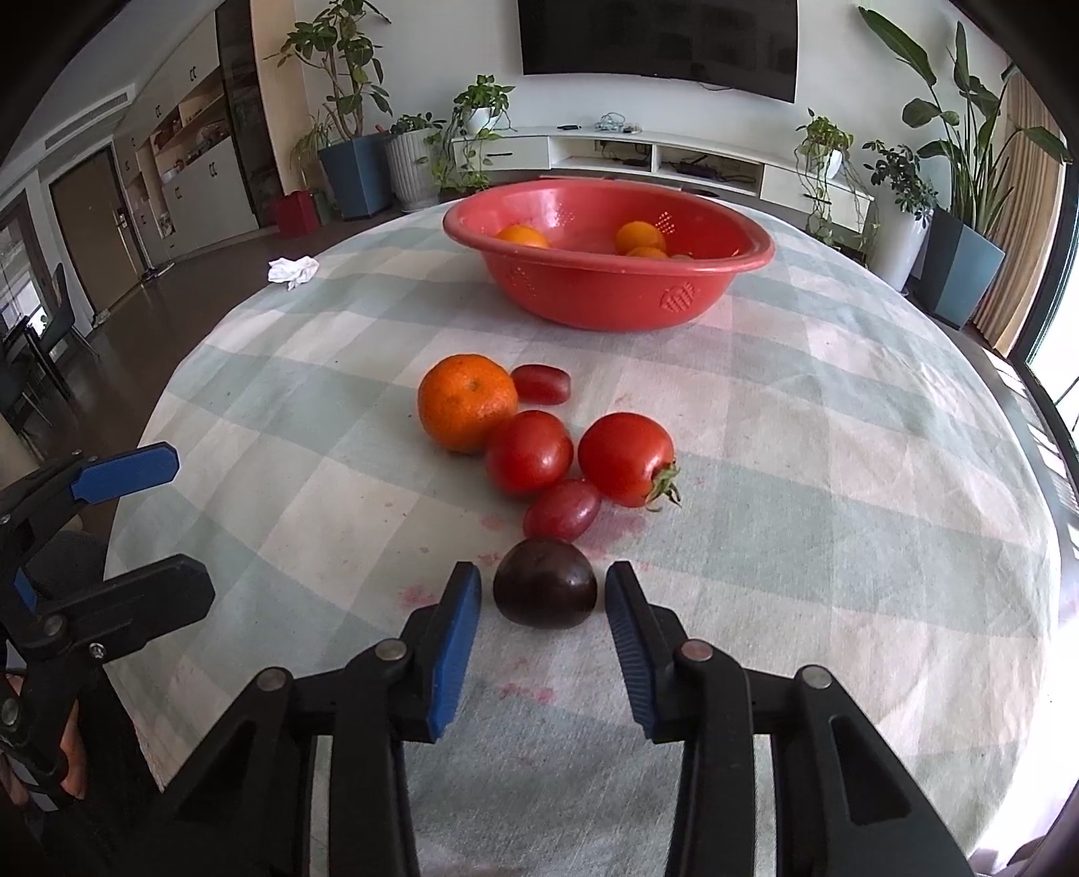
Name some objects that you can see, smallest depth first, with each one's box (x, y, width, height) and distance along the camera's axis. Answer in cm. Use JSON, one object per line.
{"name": "dark purple round fruit", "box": [493, 538, 104, 91], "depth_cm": 10.9}
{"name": "red tomato", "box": [523, 480, 79, 62], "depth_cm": 13.1}
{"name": "red tomato", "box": [578, 412, 102, 95], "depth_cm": 13.2}
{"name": "red tomato", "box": [485, 411, 88, 85], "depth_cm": 13.5}
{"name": "red plastic basket", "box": [443, 178, 331, 153], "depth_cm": 17.1}
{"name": "red tomato", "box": [511, 364, 60, 41], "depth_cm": 17.7}
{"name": "crumpled white tissue", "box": [268, 256, 51, 34], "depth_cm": 29.0}
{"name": "white tv cabinet", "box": [482, 127, 391, 106], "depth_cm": 158.8}
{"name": "green potted plant", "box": [386, 112, 60, 101], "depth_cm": 164.3}
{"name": "green potted plant", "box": [428, 75, 87, 119], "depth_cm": 166.7}

